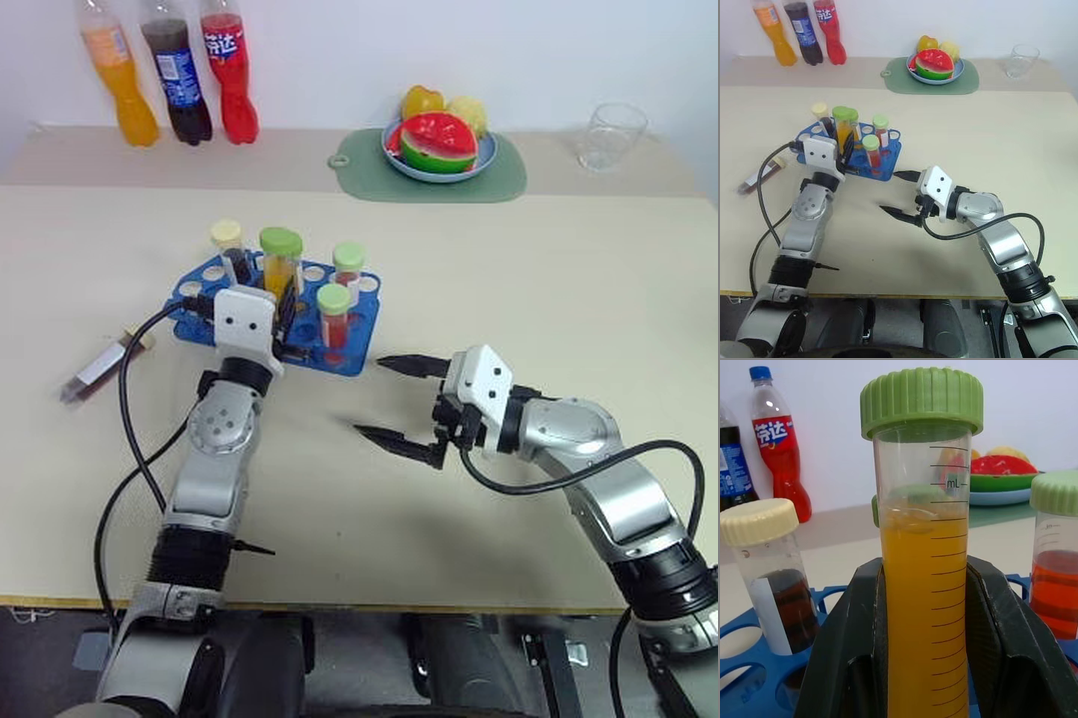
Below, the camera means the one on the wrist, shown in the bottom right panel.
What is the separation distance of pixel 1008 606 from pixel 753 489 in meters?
0.53

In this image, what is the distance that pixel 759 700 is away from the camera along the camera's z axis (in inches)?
5.12

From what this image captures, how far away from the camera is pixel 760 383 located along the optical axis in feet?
1.50

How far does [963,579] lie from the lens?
0.08 meters

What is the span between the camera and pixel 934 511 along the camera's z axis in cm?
7.8

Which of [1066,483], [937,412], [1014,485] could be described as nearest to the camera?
[937,412]

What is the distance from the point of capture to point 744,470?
48.8cm

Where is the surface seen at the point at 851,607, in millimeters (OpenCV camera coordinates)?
(-11, 16, 69)

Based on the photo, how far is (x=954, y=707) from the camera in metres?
0.09

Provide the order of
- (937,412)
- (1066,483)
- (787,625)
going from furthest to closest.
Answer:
1. (787,625)
2. (1066,483)
3. (937,412)

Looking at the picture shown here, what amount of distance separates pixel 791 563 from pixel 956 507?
3.91 inches

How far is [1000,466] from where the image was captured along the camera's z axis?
0.50m

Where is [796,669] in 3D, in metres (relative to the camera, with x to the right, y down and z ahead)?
(-0.051, 0.066, 0.148)

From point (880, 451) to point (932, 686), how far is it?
69 mm

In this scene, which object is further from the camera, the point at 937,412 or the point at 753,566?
the point at 753,566

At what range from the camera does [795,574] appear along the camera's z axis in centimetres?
15.2

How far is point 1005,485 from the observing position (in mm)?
449

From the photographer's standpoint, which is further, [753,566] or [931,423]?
[753,566]

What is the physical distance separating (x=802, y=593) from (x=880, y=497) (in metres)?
0.09

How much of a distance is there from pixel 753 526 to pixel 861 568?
0.07 metres

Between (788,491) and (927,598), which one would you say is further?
(788,491)

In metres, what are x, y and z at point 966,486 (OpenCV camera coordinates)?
(0.019, -0.015, 0.083)

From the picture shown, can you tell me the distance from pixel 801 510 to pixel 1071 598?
0.47 metres
